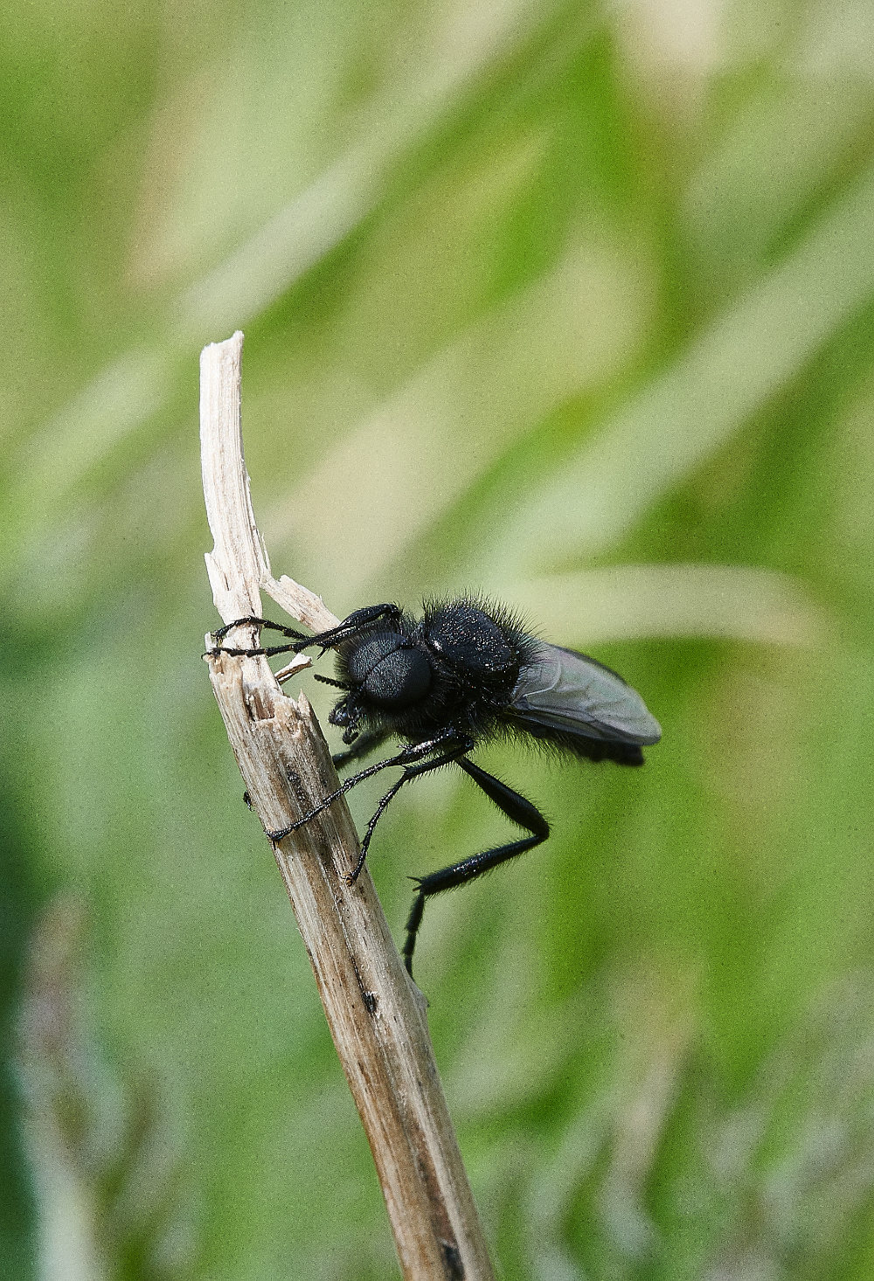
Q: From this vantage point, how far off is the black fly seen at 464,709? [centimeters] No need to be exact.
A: 4
